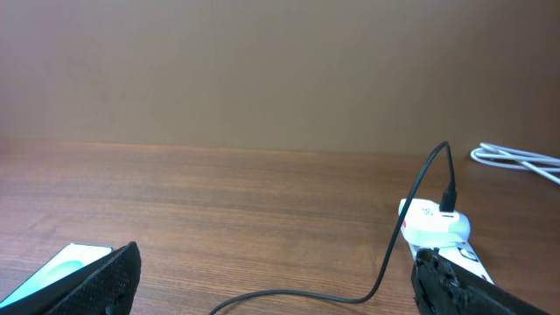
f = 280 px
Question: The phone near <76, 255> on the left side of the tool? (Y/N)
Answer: Y

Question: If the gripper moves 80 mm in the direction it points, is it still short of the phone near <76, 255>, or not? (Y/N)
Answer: Y

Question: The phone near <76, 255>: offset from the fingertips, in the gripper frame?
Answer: left: 255 mm, down: 189 mm, forward: 197 mm

